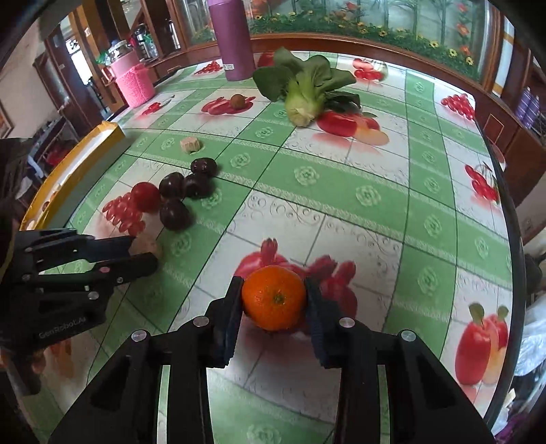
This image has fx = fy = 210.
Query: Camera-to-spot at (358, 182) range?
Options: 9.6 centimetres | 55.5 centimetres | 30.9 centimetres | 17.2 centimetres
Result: 17.2 centimetres
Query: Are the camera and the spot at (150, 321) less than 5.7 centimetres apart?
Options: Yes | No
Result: No
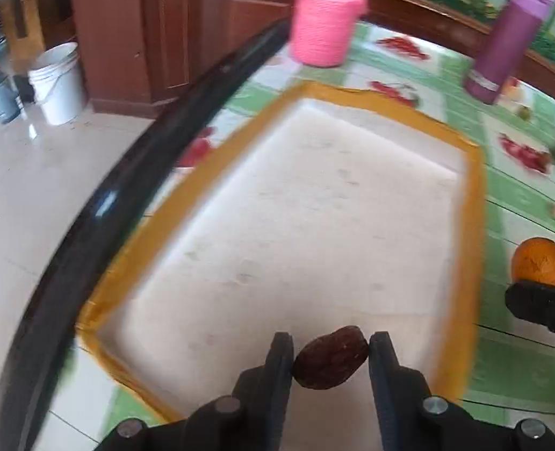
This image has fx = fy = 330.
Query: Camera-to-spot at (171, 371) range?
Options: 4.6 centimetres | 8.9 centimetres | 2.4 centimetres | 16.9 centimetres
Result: 16.9 centimetres
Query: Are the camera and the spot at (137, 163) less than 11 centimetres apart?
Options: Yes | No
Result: No
